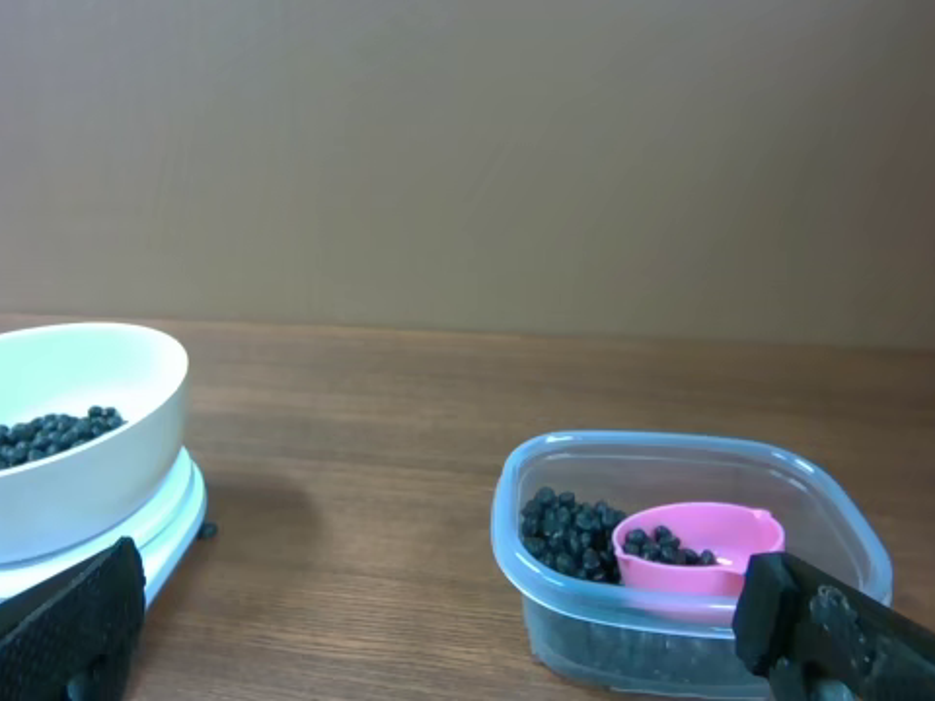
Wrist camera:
[request] How much further along its pointing direction must the tool tip go to reach the level of the bowl at (0,516)?
[reply] roughly 140 millimeters
[request] Checking: how far is the pink scoop at (727,528) from my camera right now?
[reply] roughly 313 millimeters
[request] Measure the sideways offset of the bowl at (0,516) from the jaws.
[reply] left by 193 millimeters
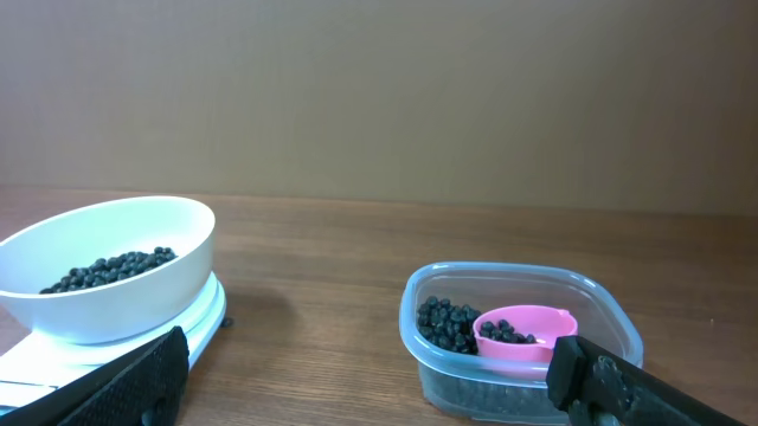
[request] How much further along its pointing direction must the tool tip go to reach the level of the scale at (43,362)?
[reply] roughly 149 millimeters
[request] Checking: how far is the pink scoop at (543,321) from my camera right now?
[reply] roughly 313 millimeters
[request] Measure the sideways offset of the scale at (43,362) from the jaws.
[reply] left by 262 millimeters
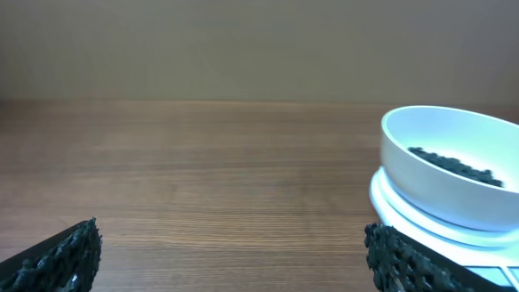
[request] How much further along its pointing direction must the tool tip go to reach the level of the white bowl at (466,135)?
[reply] roughly 246 millimeters
[request] Checking: how far is the scale at (487,251) from my camera right now?
[reply] roughly 266 millimeters
[request] Measure the sideways offset of the scale at (487,251) from the jaws.
[reply] right by 231 millimeters
